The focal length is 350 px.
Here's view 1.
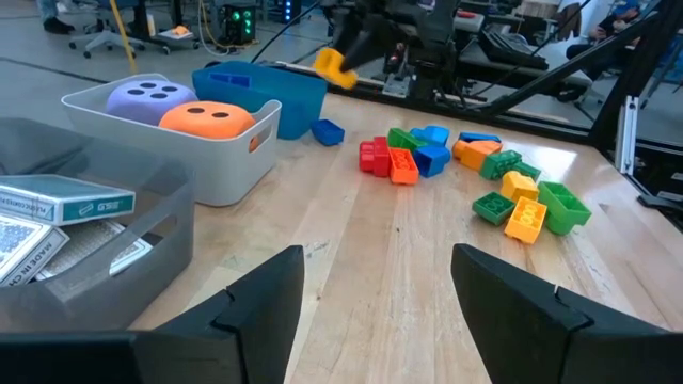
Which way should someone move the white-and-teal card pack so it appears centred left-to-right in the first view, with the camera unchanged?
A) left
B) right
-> B) right
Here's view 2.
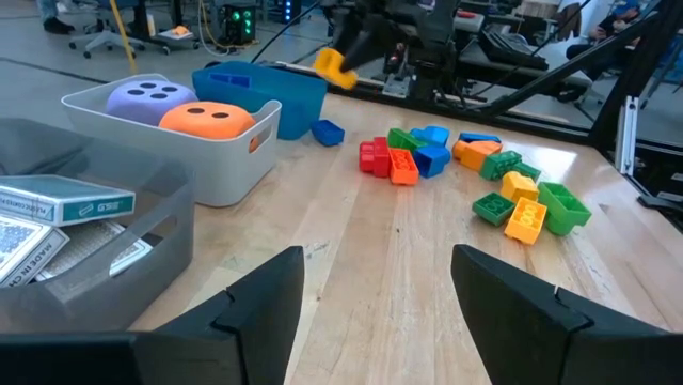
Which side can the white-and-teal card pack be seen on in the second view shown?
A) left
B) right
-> A) left
